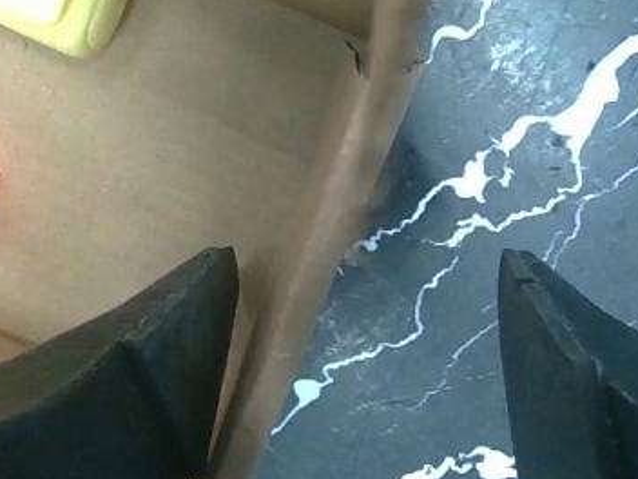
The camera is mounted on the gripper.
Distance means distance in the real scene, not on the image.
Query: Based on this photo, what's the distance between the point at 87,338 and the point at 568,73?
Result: 13 cm.
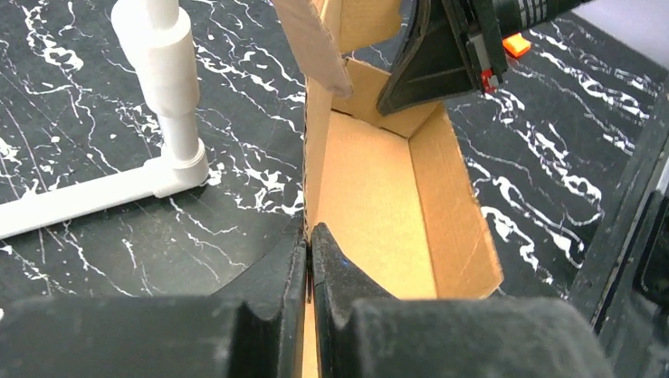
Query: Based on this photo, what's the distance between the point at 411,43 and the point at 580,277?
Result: 28 cm.
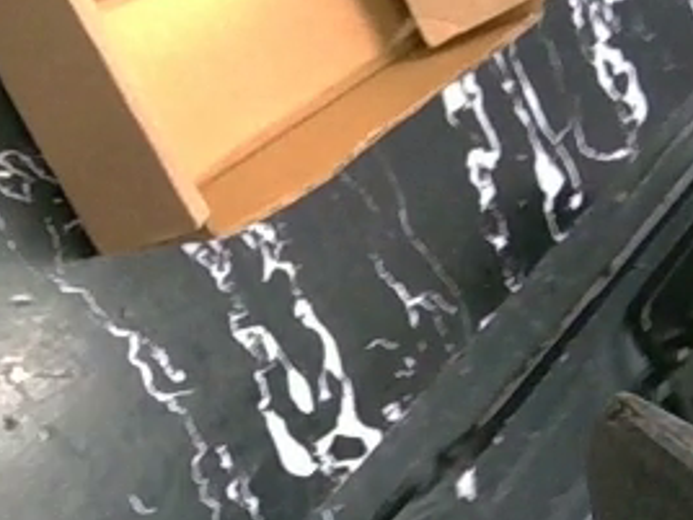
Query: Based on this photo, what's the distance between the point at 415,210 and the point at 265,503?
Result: 12 cm.
